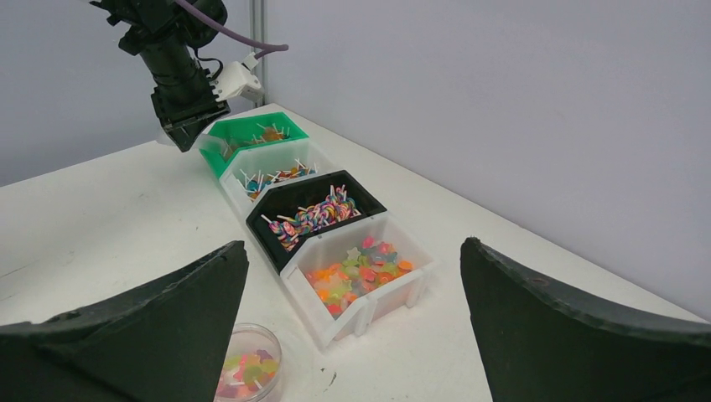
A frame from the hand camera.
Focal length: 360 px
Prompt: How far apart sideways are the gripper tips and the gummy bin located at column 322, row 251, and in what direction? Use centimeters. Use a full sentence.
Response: Compared with the fingertips, the gummy bin located at column 322, row 251 sits off to the side by 4.5 centimeters left.

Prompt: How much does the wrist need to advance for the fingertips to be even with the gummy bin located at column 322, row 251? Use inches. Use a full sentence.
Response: Along where the gripper points, the separation between its tips and the gummy bin located at column 322, row 251 is 7.3 inches.

